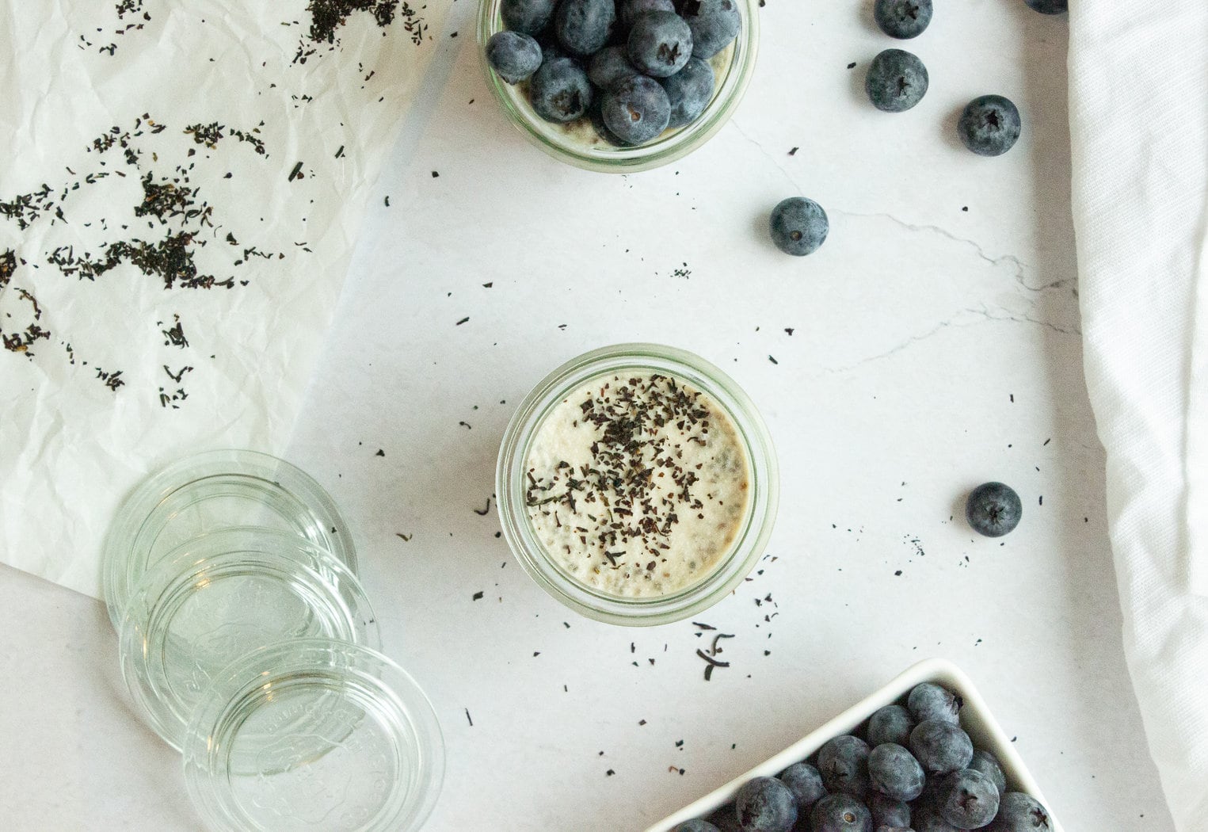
Question: For a two-finger grasp, how wide is the glass jar rim @ (737, 548)?
Answer: 88 mm.

Question: Do you know how wide the glass jar of chia pudding @ (638, 484) is?
Answer: 87 mm.

Question: gripper aperture needed for the glass jar lid @ (314, 742)?
Answer: 83 mm.

